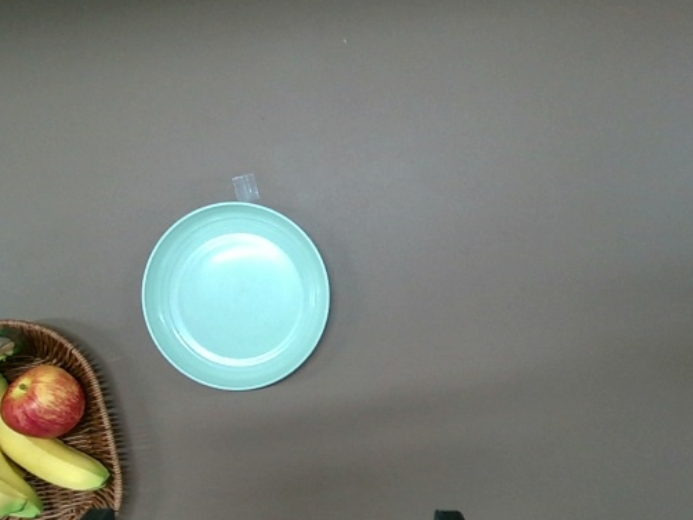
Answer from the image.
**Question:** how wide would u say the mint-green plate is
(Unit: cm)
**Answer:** 19.8 cm.

